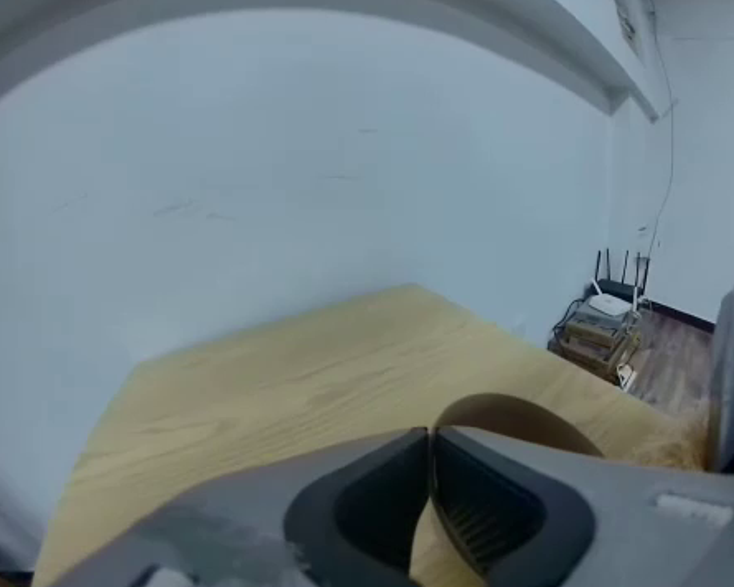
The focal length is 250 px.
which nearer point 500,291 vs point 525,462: Point 525,462.
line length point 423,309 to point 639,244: 1.642m.
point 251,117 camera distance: 0.357m.
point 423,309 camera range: 0.391m.
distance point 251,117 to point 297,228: 0.202m.
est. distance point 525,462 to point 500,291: 0.712m.
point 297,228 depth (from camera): 0.434m.
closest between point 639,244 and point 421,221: Point 421,221.
